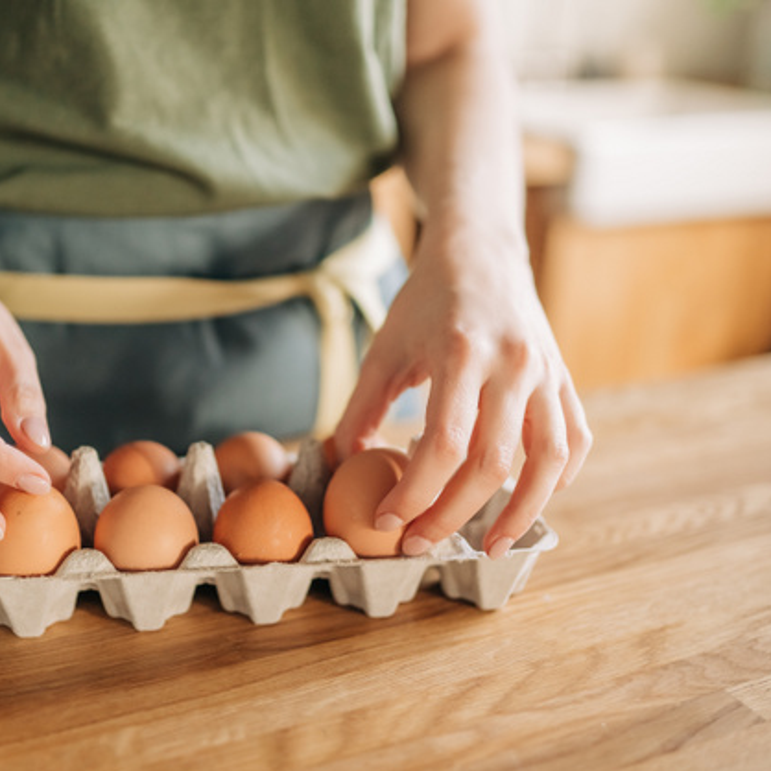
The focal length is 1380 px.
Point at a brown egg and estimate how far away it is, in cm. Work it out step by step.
Position in the image: (364, 500)
Endpoints: (356, 554), (371, 449)
Span in pixels = sqrt((371 - 356)^2 + (554 - 449)^2) = 106 px
Actual span ≈ 4.5 cm
Distance = focal length * actual span / span in pixels = 1380 * 4.5 / 106 = 58.6 cm
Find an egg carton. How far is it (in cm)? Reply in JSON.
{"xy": [251, 580], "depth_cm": 56.2}
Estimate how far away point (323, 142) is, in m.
0.74
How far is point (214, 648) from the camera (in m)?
0.56
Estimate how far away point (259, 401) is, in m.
0.77
